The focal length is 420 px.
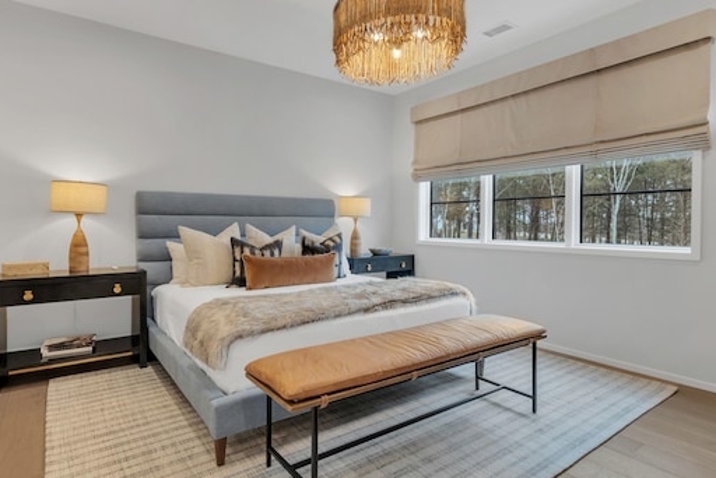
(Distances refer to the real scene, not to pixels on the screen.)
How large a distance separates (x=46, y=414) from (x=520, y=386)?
3.13 m

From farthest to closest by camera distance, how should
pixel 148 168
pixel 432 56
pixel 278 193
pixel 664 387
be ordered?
pixel 278 193 > pixel 148 168 > pixel 664 387 > pixel 432 56

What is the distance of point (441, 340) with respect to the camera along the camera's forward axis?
2.30 m

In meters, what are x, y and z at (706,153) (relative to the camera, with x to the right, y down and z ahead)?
(2.44, -0.60, 3.09)

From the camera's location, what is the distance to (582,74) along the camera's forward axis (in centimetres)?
367

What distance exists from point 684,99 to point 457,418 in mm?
2742

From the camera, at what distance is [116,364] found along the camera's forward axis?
3.28 meters

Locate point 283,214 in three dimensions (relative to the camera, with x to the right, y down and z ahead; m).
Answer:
(-0.81, -0.26, 4.49)

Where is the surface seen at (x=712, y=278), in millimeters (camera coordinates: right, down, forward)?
(2471, 285, 3050)

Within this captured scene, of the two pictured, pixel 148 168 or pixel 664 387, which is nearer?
pixel 664 387

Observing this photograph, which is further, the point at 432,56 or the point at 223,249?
the point at 223,249

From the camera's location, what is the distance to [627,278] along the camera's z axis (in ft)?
11.4

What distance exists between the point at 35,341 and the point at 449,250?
4066 mm

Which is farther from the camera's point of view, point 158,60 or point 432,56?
point 158,60

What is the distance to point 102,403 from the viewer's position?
2.63 m

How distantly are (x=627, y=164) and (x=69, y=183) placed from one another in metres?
4.41

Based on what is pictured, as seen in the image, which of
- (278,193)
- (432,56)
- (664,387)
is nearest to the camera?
(432,56)

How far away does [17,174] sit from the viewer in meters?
3.20

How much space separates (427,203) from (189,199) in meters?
2.84

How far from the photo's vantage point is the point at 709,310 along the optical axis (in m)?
3.06

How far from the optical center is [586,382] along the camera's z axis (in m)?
3.17

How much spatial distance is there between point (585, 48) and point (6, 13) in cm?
464

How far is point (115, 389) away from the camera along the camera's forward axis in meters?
2.86
